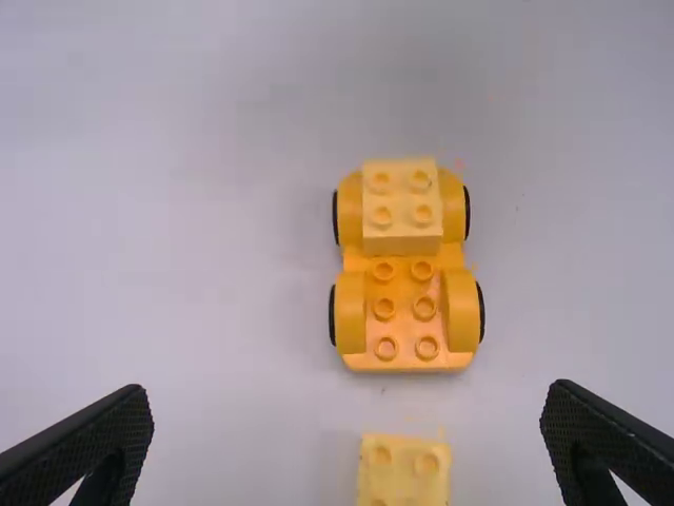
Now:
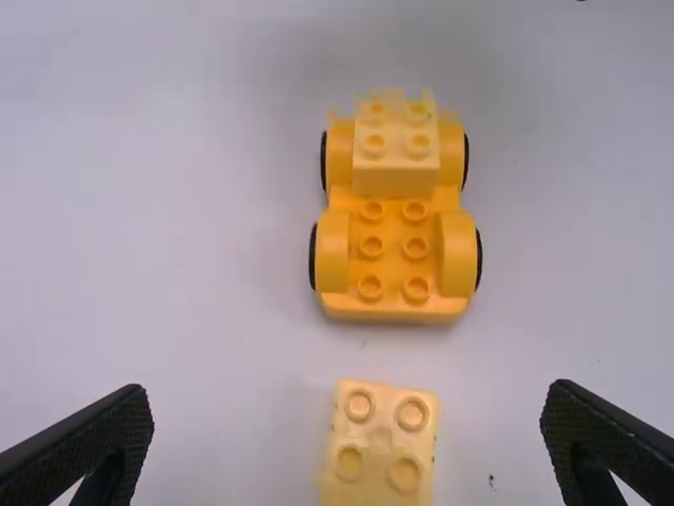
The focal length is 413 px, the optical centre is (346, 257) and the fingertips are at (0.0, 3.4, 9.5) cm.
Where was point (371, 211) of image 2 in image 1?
[382, 271]
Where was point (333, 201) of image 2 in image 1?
[347, 262]
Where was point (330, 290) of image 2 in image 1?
[350, 351]
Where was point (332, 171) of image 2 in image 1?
[344, 232]
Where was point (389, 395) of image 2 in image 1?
[408, 450]
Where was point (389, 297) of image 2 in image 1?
[403, 355]
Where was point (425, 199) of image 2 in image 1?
[431, 256]
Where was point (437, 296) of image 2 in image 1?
[446, 351]
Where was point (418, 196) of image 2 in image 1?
[424, 255]
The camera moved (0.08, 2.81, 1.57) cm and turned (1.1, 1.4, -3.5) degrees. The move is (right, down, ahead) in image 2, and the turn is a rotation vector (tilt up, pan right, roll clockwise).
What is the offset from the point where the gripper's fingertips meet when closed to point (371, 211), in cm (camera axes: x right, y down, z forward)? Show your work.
Match in image 1: (382, 271)
Lens distortion: small
With the camera's turn undone = (382, 271) rotated by (-1.1, -1.4, 3.5) degrees = (371, 281)
Shift in y = 281 - 211 = 70 px
Pixels from centre = 281 - 257 = 24 px
Depth = (focal length · move down - pixels from centre · move ahead) / shift = (413 · 2.81 - 24 · 1.57) / 70 = (1160.53 - 37.68) / 70 = 1122.85 / 70 = 16.0 cm
Right of the camera = (x - centre x) · depth / focal length = (371 - 346) · 16.0 / 413 = 1.0 cm
Down from the camera = (y - centre y) · depth / focal length = (211 - 257) · 16.0 / 413 = -1.8 cm
From the fingertips = (right, down, depth) - fingertips = (1.0, -1.8, 16.0) - (0.0, 3.4, 9.5) = (1.0, -5.2, 6.5) cm
Between the fingers? no
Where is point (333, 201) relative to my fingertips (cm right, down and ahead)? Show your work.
Match in image 1: (347, 262)
Lens distortion: small
With the camera's turn undone = (347, 262) rotated by (-1.1, -1.4, 3.5) degrees = (336, 270)
Shift in y = 270 - 201 = 69 px
Pixels from centre = 270 - 257 = 13 px
Depth = (focal length · move down - pixels from centre · move ahead) / shift = (413 · 2.81 - 13 · 1.57) / 69 = (1160.53 - 20.41) / 69 = 1140.12 / 69 = 16.5 cm
Right of the camera = (x - centre x) · depth / focal length = (333 - 346) · 16.5 / 413 = -0.5 cm
Down from the camera = (y - centre y) · depth / focal length = (201 - 257) · 16.5 / 413 = -2.2 cm
From the fingertips = (right, down, depth) - fingertips = (-0.5, -2.2, 16.5) - (0.0, 3.4, 9.5) = (-0.5, -5.6, 7.0) cm
Between the fingers? no
